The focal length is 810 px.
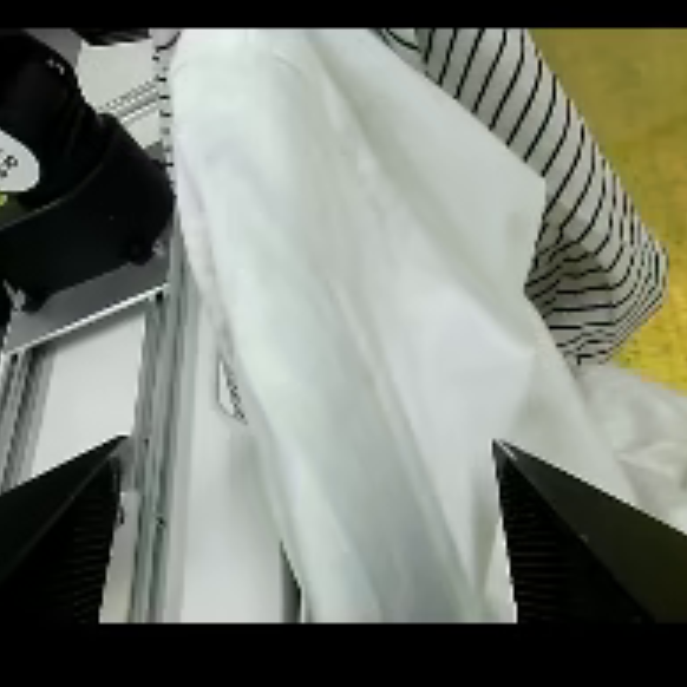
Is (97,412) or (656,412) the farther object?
(97,412)

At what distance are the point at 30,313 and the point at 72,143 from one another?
0.441 feet

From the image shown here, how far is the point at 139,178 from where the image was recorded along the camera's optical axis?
589 millimetres

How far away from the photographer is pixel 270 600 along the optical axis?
38.6 cm

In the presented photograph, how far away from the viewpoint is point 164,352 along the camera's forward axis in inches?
20.87

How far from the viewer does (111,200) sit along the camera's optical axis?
0.567 metres

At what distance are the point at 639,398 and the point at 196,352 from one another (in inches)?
10.95

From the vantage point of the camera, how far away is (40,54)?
563 millimetres

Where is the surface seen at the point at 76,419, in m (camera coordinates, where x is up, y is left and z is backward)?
(-0.051, 0.179, -0.535)

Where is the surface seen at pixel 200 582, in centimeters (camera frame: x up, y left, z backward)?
(-12.3, 7.3, -41.1)

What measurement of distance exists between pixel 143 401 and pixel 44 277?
0.480 ft

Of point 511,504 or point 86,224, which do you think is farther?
point 86,224

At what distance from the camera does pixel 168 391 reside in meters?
0.508

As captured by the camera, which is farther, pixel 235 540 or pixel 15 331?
pixel 15 331

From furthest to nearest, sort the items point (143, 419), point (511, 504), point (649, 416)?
point (143, 419) > point (649, 416) > point (511, 504)

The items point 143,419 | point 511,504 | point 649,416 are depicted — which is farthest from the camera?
point 143,419

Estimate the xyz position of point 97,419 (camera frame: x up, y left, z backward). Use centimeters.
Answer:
(-5.0, 16.1, -52.5)

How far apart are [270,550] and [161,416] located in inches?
5.27

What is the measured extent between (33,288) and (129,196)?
10.0 centimetres

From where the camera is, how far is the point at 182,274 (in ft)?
1.890

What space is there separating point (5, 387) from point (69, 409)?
0.229 feet

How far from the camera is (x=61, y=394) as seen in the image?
559 mm

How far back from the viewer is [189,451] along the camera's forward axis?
1.549 feet
